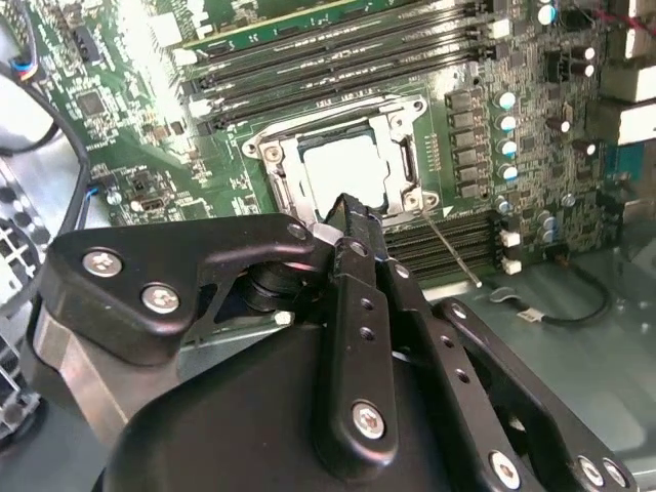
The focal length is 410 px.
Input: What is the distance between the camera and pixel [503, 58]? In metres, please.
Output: 0.208
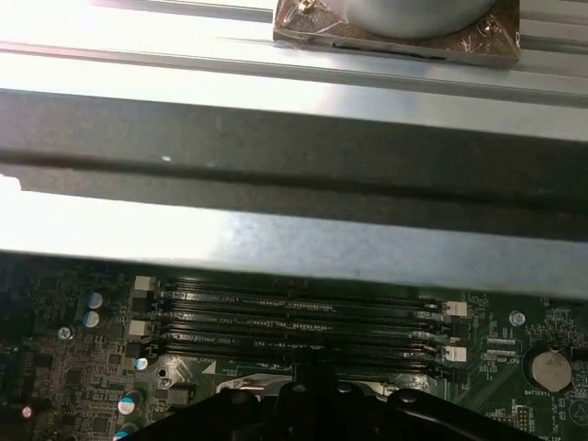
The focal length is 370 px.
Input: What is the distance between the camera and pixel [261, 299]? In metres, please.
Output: 0.185
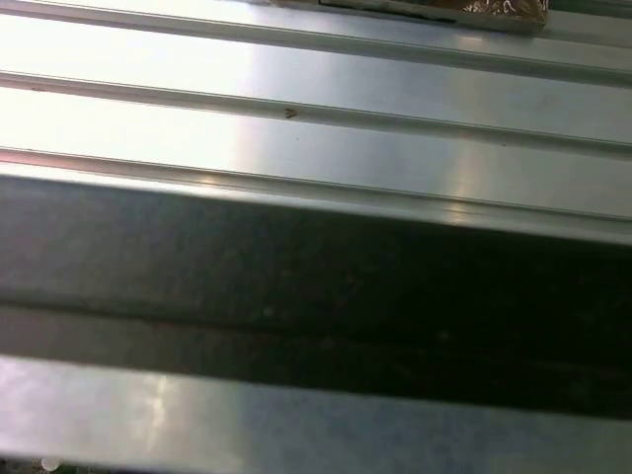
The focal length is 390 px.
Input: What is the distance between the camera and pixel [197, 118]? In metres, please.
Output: 0.207
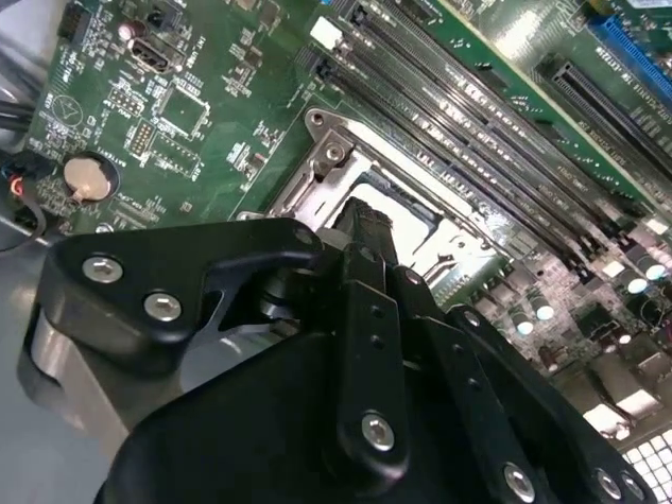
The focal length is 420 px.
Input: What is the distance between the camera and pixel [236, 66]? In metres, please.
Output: 0.159
